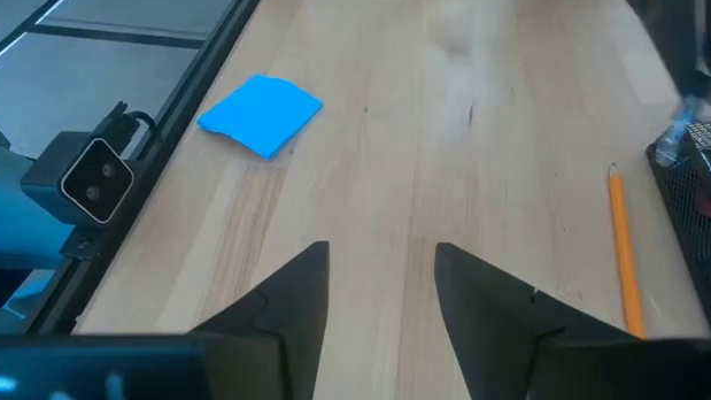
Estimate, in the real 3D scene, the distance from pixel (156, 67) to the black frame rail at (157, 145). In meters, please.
1.563
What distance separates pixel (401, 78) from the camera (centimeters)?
34.2
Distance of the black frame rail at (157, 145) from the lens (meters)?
0.284
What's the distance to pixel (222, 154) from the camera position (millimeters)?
288
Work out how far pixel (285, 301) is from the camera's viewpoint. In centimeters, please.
6.7
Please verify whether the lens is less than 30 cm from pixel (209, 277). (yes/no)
yes
